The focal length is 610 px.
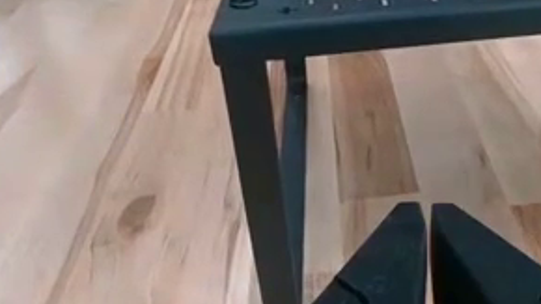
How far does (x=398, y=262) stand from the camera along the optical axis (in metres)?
0.079

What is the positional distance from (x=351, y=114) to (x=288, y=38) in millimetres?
216

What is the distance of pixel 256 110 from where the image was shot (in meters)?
0.211

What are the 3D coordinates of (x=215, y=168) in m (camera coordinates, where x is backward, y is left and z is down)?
(-0.377, 0.031, 0.010)

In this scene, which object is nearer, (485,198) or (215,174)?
(485,198)

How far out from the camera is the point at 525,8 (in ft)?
0.589

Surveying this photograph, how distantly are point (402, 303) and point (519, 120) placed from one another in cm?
33.2

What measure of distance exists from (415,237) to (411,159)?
0.891 feet

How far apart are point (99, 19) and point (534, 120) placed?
42.8 centimetres

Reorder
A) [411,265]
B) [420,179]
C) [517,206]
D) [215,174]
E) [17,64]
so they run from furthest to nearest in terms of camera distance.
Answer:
1. [17,64]
2. [215,174]
3. [420,179]
4. [517,206]
5. [411,265]

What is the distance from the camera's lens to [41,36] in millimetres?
596

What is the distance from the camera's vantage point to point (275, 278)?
25.7 centimetres

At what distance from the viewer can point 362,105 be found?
1.344 feet

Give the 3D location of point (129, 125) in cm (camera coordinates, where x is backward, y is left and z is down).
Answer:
(-43.3, 9.3, -1.8)

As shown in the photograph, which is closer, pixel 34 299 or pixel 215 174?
pixel 34 299

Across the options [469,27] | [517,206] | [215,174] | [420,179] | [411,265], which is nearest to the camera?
[411,265]

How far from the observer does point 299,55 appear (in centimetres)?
19.5

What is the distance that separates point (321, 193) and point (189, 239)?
0.243ft

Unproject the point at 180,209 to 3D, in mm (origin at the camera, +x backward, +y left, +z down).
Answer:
(-350, 48, 31)

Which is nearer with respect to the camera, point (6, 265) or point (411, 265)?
point (411, 265)

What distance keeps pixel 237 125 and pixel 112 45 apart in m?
0.372

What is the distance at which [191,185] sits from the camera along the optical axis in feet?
1.203

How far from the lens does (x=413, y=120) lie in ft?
1.262
